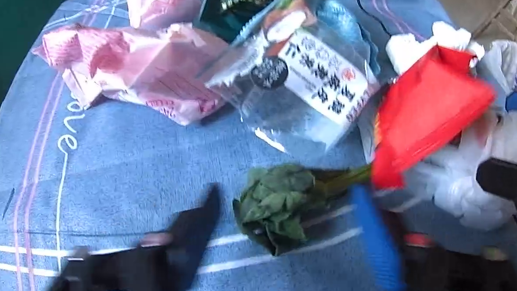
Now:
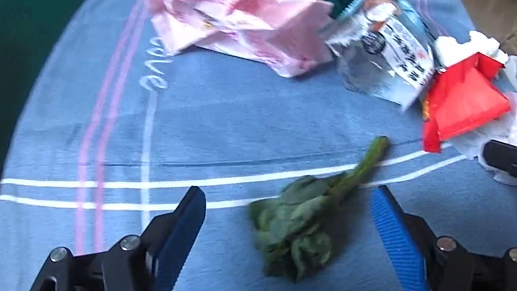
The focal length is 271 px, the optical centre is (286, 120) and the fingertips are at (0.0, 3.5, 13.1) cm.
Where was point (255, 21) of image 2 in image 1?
[113, 80]
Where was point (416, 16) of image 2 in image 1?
[352, 17]
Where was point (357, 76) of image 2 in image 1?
[264, 113]
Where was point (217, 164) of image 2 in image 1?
[111, 235]
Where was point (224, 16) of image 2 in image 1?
[91, 77]
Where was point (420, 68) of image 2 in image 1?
[347, 93]
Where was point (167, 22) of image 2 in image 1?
[73, 76]
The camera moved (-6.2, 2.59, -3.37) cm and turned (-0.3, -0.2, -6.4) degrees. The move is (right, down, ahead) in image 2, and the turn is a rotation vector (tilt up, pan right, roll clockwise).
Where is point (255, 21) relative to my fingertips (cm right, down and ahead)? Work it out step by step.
Match in image 1: (113, 80)
Lens distortion: too large to triangulate
Depth ≈ 14.2 cm
Right of the camera ≈ -1.7 cm
Down from the camera ≈ -5.5 cm
Offset = (right, down, depth) - fingertips = (-1.7, -5.5, 14.2) - (0.0, 3.5, 13.1) = (-1.7, -9.0, 1.1) cm
If I closed now, would that point be between the fingertips? no
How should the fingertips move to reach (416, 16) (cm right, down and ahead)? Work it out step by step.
Match in image 1: (352, 17)
Lens distortion: too large to triangulate
Depth ≈ 20.0 cm
Right of the camera ≈ 11.1 cm
Down from the camera ≈ -8.9 cm
Offset = (right, down, depth) - fingertips = (11.1, -8.9, 20.0) - (0.0, 3.5, 13.1) = (11.1, -12.4, 6.9) cm
If I closed now, would that point be between the fingertips? no
